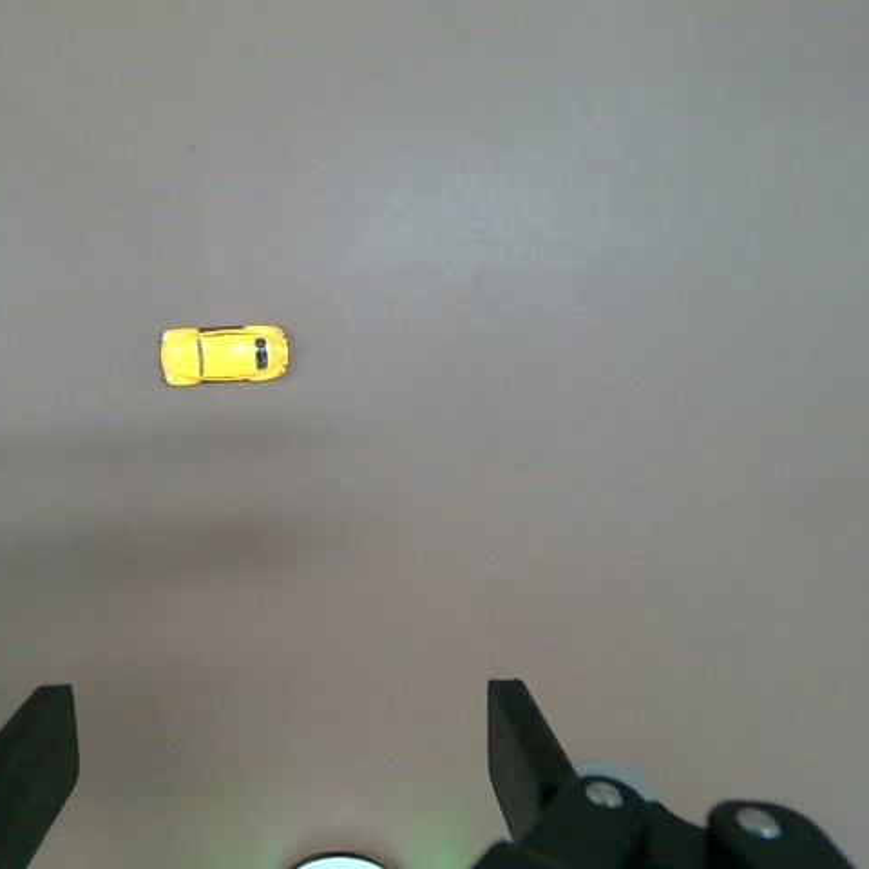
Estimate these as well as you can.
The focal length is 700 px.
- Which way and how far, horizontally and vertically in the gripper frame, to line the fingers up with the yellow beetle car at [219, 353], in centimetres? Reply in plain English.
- Move the gripper 7 cm to the left and 8 cm up.
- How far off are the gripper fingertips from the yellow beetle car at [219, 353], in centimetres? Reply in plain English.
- Approximately 42 cm.
